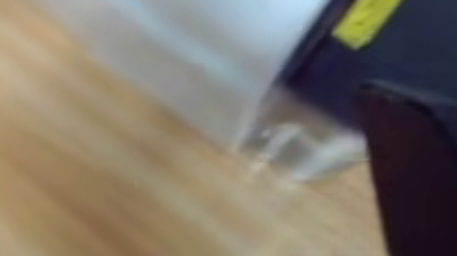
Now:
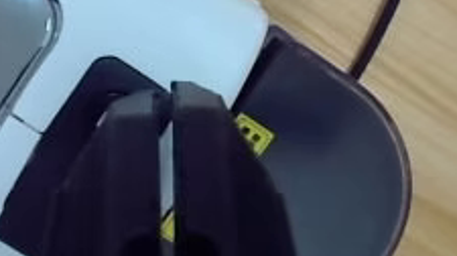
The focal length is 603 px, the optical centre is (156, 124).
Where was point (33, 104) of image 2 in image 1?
out of view
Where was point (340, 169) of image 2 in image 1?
out of view
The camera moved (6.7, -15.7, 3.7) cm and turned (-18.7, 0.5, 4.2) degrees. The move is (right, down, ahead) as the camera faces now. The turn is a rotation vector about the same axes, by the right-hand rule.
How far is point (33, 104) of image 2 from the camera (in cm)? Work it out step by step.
Same point in image 1: out of view, so can't triangulate
Depth ≈ 13.0 cm
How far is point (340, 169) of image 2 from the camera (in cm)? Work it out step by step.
Same point in image 1: out of view, so can't triangulate
Depth ≈ 18.2 cm
